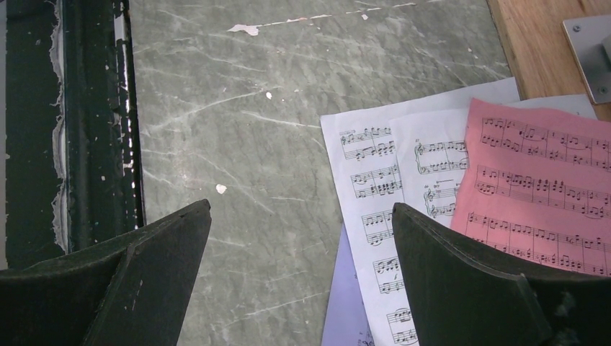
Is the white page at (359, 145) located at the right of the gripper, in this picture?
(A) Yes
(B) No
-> A
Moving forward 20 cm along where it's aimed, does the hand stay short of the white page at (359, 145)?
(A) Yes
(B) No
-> B
